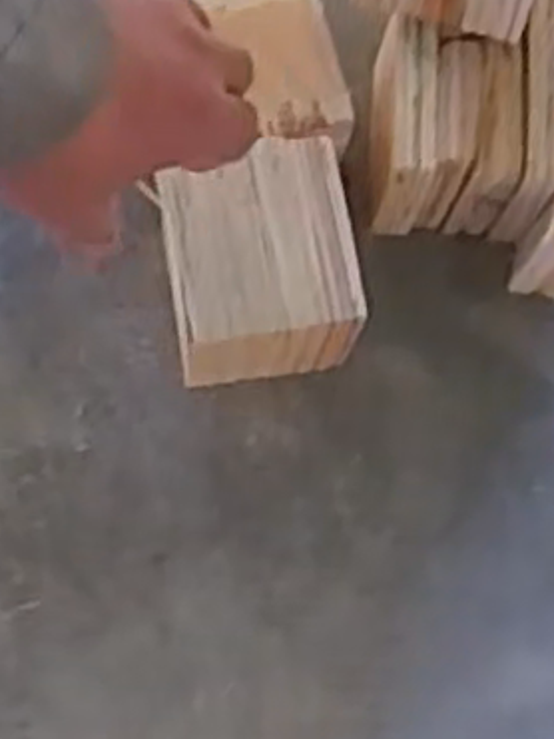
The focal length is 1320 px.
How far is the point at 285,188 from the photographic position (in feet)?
1.959

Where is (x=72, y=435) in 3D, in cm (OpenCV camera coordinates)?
(-10.1, 3.2, 64.9)

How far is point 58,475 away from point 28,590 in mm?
57

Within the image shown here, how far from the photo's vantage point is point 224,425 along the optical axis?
0.659m

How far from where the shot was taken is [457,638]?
25.66 inches

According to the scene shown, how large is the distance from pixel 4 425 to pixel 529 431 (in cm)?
26.3

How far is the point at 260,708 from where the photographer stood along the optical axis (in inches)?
25.00

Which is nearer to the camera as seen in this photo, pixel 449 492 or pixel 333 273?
pixel 333 273

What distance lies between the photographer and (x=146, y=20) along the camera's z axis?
46.5 centimetres

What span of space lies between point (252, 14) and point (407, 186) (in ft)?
0.362

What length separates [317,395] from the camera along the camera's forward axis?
0.669 meters

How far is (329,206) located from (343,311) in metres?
0.052

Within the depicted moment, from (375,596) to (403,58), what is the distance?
0.258 m

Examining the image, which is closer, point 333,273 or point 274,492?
point 333,273

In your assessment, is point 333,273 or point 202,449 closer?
point 333,273

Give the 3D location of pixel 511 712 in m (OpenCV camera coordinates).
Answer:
(0.110, 0.162, 0.645)

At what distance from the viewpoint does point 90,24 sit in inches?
16.65

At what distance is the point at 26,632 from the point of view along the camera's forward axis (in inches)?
24.71

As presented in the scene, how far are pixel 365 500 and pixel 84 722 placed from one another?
0.172m

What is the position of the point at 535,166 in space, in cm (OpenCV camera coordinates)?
(12.0, -9.5, 62.8)

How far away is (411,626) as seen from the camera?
2.135 ft
